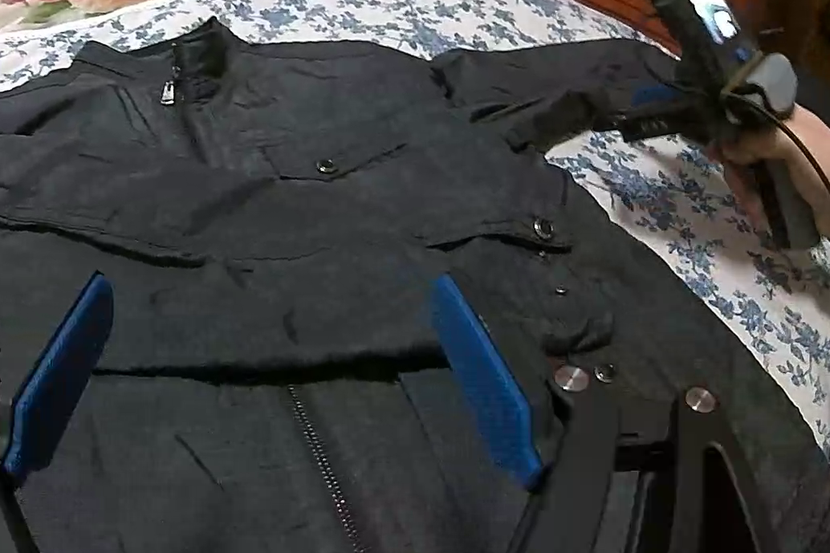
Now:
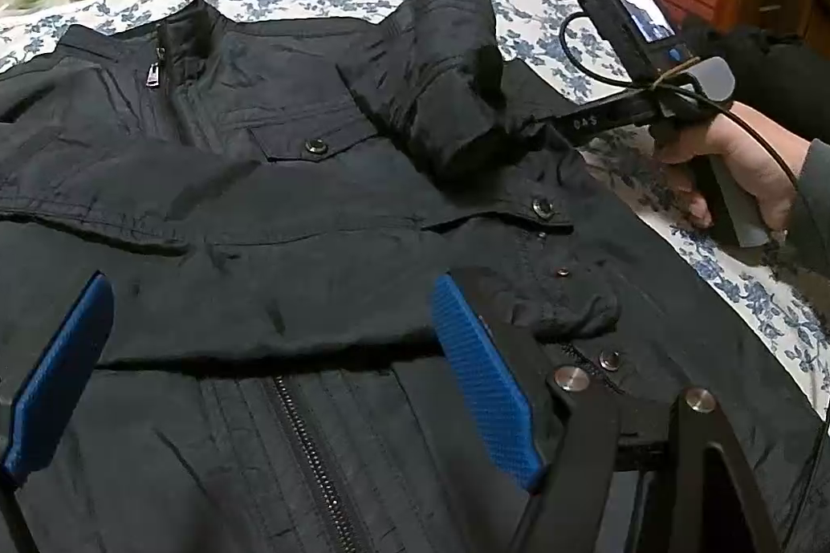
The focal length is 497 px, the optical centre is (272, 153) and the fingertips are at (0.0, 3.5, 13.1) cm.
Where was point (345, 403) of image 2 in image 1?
[355, 410]
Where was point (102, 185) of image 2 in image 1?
[120, 198]
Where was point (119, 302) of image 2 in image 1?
[128, 308]
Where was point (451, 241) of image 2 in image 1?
[455, 259]
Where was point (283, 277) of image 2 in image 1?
[296, 290]
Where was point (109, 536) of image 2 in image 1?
[126, 532]
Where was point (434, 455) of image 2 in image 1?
[439, 459]
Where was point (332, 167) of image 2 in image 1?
[342, 186]
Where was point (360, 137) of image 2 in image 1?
[369, 157]
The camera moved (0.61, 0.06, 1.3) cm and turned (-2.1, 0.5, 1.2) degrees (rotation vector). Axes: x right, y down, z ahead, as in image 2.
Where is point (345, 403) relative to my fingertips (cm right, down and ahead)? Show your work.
Match in image 1: (355, 410)
Lens distortion: too large to triangulate
Depth by eye ≈ 18.4 cm
Right of the camera ≈ 3.0 cm
Down from the camera ≈ 10.3 cm
From the fingertips = (right, down, depth) − fingertips = (3.0, 10.3, 18.4) − (0.0, 3.5, 13.1) = (3.0, 6.8, 5.3) cm
Between the fingers? no
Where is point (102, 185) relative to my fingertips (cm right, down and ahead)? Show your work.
Match in image 1: (120, 198)
Lens distortion: too large to triangulate
Depth by eye ≈ 28.9 cm
Right of the camera ≈ -10.3 cm
Down from the camera ≈ 1.9 cm
From the fingertips = (right, down, depth) − fingertips = (-10.3, 1.9, 28.9) − (0.0, 3.5, 13.1) = (-10.3, -1.6, 15.8) cm
Between the fingers? no
